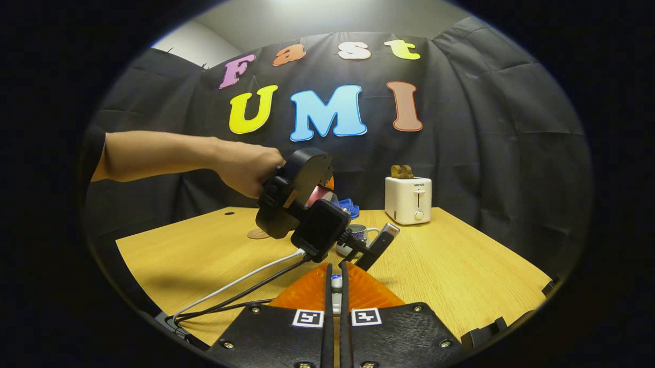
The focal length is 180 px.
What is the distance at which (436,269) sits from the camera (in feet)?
0.749

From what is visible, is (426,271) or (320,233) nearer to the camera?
(320,233)

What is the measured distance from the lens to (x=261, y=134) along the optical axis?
79.0 centimetres

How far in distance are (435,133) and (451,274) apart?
0.736 m

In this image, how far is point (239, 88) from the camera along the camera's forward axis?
0.793 m

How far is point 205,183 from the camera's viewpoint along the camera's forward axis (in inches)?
32.53

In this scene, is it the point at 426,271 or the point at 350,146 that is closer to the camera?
the point at 426,271

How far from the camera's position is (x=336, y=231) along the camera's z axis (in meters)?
0.181

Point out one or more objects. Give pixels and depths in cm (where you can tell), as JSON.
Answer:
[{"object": "white toaster", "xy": [407, 199], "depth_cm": 49.3}, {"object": "teapot", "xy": [344, 249]}]

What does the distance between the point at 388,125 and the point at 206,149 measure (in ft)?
2.426

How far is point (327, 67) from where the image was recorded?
2.434 feet

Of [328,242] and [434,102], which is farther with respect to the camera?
[434,102]

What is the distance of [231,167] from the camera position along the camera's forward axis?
183mm

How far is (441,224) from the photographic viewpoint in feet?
1.527

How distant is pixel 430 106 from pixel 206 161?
932 millimetres

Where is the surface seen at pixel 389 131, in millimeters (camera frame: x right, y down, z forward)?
(281, -276, 713)

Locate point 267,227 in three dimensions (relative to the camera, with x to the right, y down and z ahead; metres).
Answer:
(-0.071, 0.057, 0.186)

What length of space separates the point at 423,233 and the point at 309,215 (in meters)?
0.388
